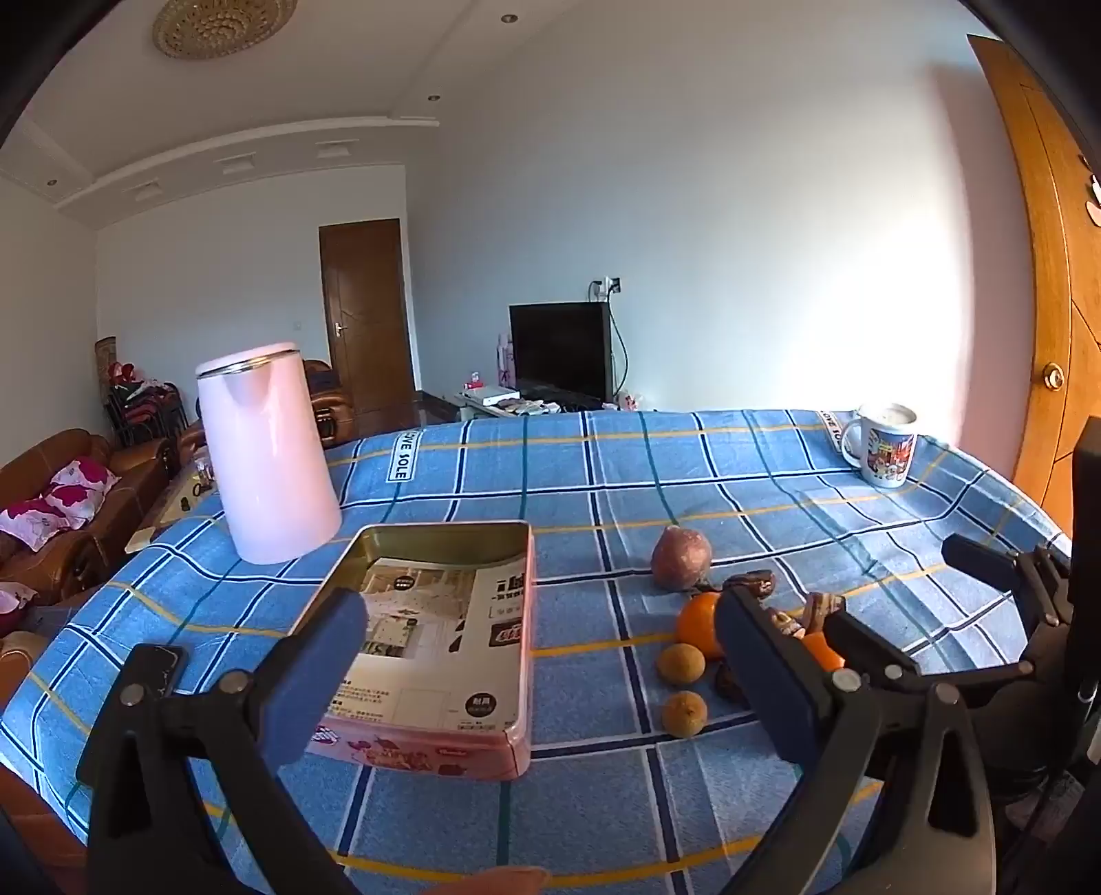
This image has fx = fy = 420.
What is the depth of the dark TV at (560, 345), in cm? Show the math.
Actual size ~ 45.8 cm
Opposite edges: (559, 303), (563, 398)
Size in the image = sqrt((563 - 559)**2 + (398 - 303)**2) = 95 px
Distance from the camera = focal length * actual size / size in the image = 420 * 45.8 / 95 = 202.5 cm
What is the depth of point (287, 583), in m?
0.333
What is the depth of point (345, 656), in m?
0.090
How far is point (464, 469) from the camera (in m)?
0.504
